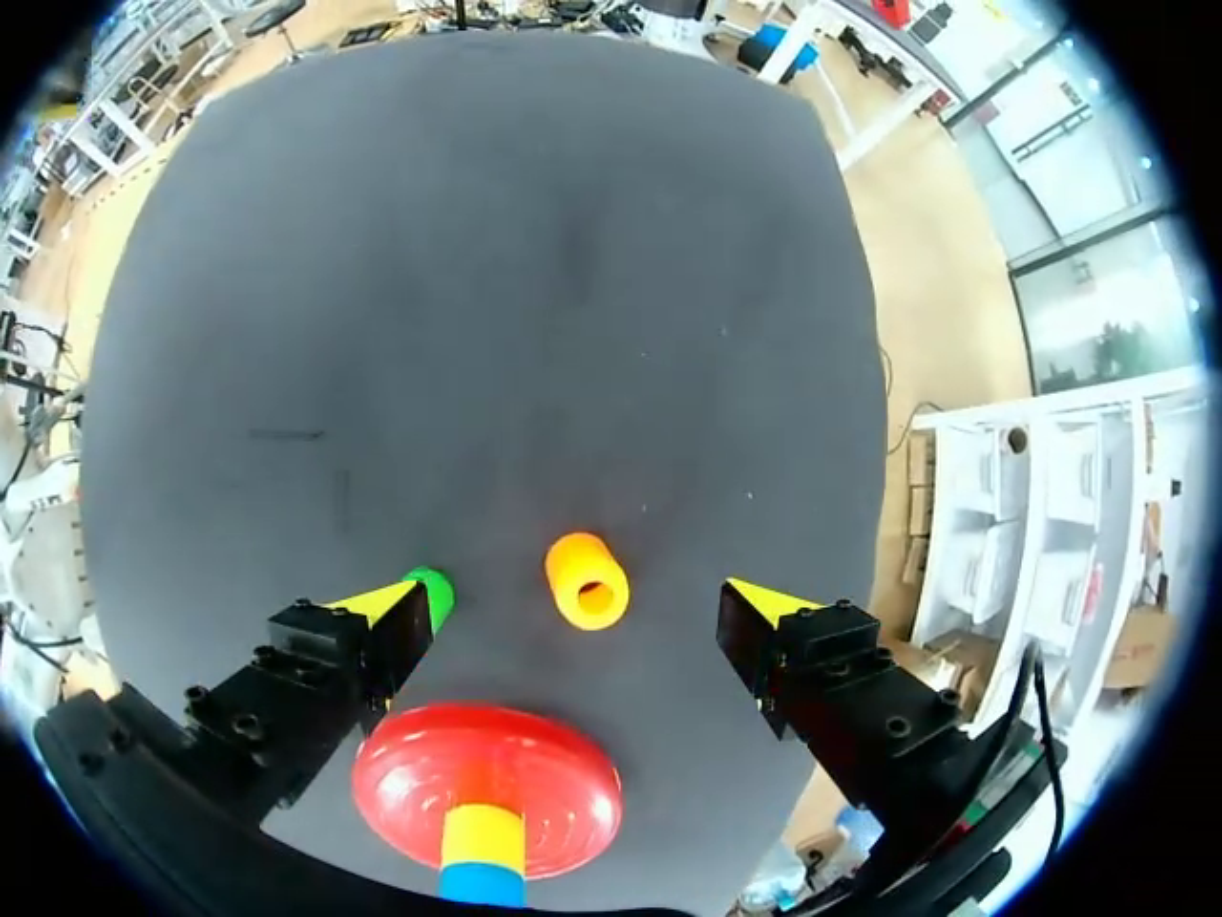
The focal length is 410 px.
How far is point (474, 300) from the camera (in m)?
0.190
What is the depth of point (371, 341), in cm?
18.3
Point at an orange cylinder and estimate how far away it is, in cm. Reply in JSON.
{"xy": [587, 579], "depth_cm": 14.1}
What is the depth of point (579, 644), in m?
0.189
